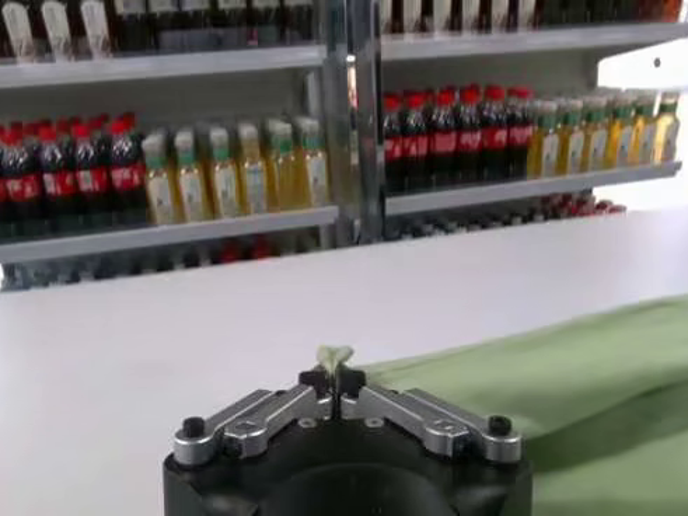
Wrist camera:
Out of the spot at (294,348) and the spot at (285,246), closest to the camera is the spot at (294,348).
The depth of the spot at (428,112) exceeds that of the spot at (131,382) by 0.830 metres.
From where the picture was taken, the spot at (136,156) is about 0.974 metres away.
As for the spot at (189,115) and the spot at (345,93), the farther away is the spot at (189,115).
